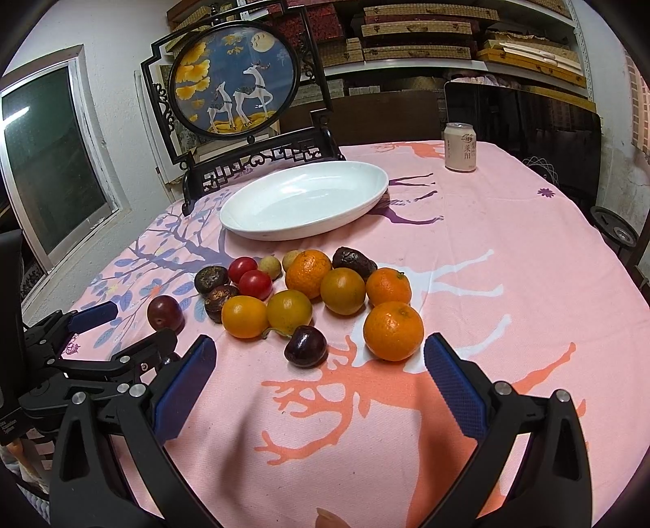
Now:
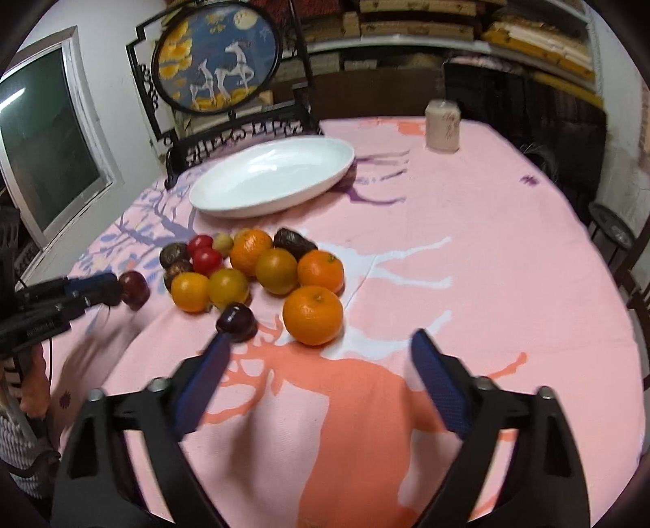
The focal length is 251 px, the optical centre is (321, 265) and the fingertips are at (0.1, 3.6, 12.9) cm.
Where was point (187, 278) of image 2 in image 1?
[239, 302]
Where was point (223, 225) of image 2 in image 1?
[261, 248]
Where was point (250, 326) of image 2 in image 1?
[322, 349]
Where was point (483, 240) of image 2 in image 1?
[520, 250]
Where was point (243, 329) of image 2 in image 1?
[315, 354]
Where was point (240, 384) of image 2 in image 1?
[322, 412]
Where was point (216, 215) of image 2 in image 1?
[255, 238]
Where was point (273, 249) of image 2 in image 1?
[335, 269]
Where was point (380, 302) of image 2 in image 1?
[447, 313]
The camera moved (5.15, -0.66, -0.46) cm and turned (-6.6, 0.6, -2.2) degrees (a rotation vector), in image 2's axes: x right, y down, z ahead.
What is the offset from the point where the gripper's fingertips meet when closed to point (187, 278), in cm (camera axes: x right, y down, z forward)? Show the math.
Match in image 1: (239, 302)
Lens distortion: too large to triangulate
Depth ≈ 20.2 cm
Right of the camera ≈ -12.1 cm
Down from the camera ≈ 1.2 cm
From the fingertips = (right, down, depth) - fingertips = (-12.1, 1.2, 20.2) - (0.1, 3.6, 12.9) = (-12.2, -2.4, 7.3) cm
Between the fingers? no
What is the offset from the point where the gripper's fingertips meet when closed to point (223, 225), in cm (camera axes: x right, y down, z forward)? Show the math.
Match in image 1: (261, 248)
Lens distortion: too large to triangulate
Depth ≈ 30.9 cm
Right of the camera ≈ -13.0 cm
Down from the camera ≈ -5.3 cm
From the fingertips = (right, down, depth) - fingertips = (-13.0, -5.3, 30.9) - (0.1, 3.6, 12.9) = (-13.1, -8.9, 18.0) cm
Between the fingers? no
